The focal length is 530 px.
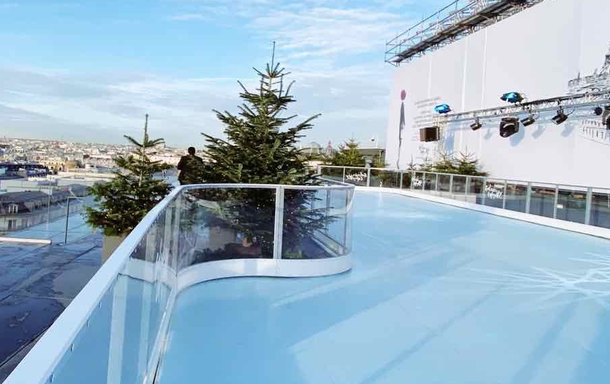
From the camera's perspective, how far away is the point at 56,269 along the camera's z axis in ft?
35.0

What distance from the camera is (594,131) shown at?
15.6 meters

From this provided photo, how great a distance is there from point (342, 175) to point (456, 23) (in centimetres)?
994

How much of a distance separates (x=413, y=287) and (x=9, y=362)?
183 inches

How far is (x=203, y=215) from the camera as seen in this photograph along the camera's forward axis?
5.41 meters

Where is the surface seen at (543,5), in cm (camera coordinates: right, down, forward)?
(850, -673, 1878)

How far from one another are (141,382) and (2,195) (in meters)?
12.8

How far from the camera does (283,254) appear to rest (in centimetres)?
594

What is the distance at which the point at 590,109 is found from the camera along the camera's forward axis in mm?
15835

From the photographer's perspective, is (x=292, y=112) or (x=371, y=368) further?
(x=292, y=112)

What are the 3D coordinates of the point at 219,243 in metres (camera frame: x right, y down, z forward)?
(-0.92, 0.53, 5.67)

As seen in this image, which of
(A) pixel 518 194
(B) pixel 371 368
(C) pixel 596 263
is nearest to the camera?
(B) pixel 371 368

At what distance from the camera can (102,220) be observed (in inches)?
424

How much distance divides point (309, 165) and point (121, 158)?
15.3 ft

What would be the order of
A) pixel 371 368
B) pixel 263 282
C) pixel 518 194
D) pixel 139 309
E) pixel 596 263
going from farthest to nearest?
pixel 518 194
pixel 596 263
pixel 263 282
pixel 371 368
pixel 139 309

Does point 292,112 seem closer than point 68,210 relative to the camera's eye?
Yes

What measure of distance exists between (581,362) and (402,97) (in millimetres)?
27579

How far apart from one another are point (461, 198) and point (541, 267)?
29.6 ft

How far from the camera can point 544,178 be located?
1787cm

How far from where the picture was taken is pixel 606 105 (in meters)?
15.0

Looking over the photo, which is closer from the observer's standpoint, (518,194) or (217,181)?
(217,181)

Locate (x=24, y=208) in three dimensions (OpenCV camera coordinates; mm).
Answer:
(-7529, 427, 13924)

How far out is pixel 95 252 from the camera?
12624mm
